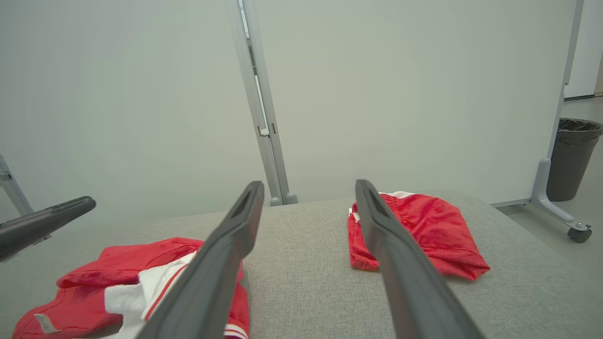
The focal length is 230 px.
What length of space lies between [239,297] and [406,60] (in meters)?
0.717

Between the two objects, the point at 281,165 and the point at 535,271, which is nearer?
the point at 535,271

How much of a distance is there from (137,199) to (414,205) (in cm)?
88.5

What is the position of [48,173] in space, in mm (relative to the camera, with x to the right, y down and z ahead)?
(-892, 17, 775)

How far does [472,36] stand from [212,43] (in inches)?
28.86

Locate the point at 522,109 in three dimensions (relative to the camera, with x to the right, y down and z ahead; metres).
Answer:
(0.689, -0.183, 0.706)

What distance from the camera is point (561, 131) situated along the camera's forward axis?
0.741 metres

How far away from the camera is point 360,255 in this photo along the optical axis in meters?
0.298

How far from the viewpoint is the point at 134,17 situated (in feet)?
2.036

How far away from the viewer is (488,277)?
256 millimetres

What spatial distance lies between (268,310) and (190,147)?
2.060 ft

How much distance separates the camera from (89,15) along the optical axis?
61.6 centimetres

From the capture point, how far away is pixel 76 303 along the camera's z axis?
0.296 meters

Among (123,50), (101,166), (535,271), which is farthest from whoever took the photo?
(101,166)

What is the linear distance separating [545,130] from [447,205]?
739 mm

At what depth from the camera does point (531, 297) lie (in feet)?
0.736

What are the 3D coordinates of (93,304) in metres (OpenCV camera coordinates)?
(-0.259, 0.169, 0.275)

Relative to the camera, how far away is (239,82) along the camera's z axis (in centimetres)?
68.1

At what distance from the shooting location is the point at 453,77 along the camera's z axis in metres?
0.679

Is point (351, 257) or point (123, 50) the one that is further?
point (123, 50)

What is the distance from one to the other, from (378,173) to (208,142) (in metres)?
0.568

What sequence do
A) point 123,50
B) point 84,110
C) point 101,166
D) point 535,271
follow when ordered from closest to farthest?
point 535,271 → point 123,50 → point 84,110 → point 101,166

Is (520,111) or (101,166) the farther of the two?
(101,166)
